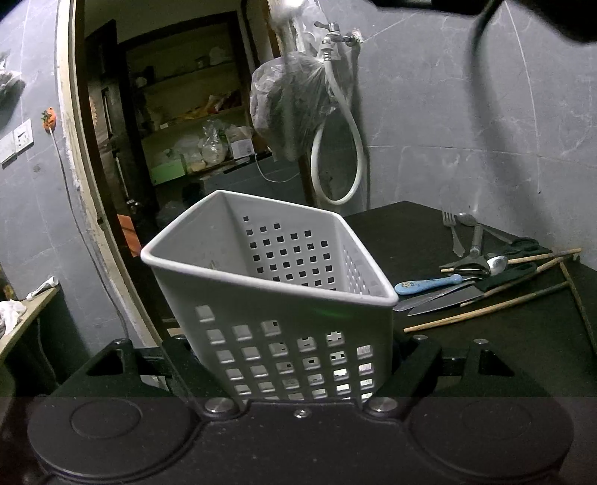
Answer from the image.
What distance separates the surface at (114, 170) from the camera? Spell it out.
four feet

